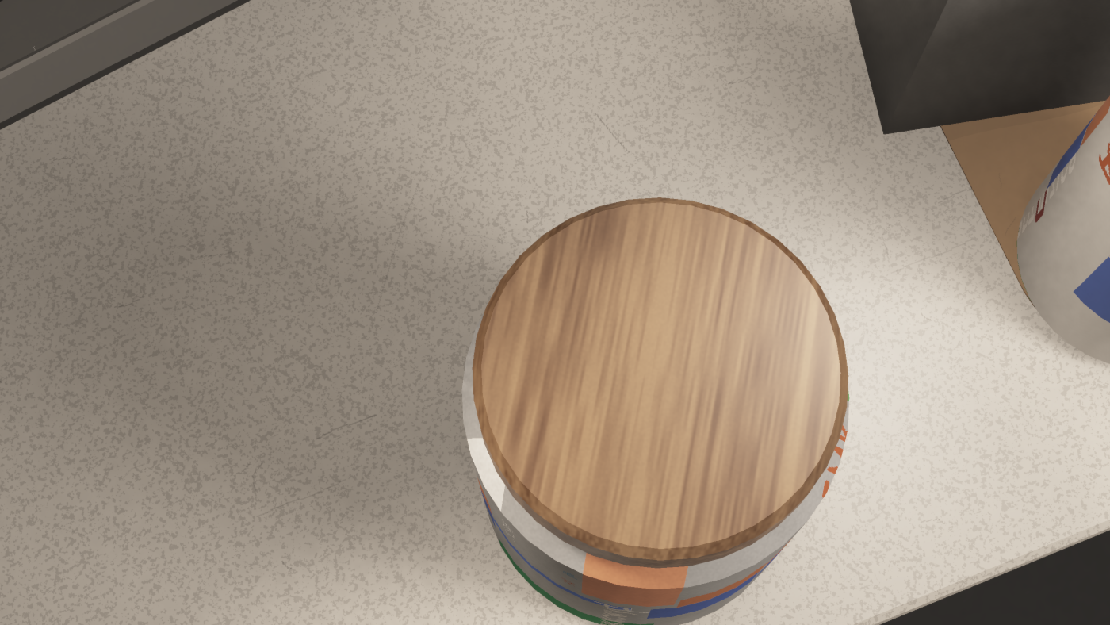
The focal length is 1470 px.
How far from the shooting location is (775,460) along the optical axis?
11.80 inches

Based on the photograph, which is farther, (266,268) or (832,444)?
(266,268)

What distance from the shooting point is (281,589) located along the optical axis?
401 millimetres

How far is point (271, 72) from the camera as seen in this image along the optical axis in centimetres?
44.9

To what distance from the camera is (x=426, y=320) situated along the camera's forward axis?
1.392 feet

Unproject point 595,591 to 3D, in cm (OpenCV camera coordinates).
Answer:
(0.9, 6.3, 33.2)

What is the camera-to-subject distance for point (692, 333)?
0.308 m

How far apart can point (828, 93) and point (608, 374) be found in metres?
0.176

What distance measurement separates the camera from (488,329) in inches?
12.17

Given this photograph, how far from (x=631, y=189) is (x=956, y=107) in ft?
0.321

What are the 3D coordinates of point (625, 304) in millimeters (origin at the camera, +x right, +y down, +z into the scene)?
(15, -2, 310)

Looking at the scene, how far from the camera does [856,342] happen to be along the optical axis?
0.421m

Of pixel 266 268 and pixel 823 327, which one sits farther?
pixel 266 268

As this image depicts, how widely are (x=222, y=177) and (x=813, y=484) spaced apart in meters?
0.219

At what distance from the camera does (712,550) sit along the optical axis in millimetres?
296

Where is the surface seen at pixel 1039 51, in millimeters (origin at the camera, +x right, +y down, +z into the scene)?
(132, -71, 403)

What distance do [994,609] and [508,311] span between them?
1.130 meters

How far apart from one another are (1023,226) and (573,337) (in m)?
0.173

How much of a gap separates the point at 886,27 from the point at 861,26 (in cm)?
2.6

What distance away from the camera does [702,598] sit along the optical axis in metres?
0.341
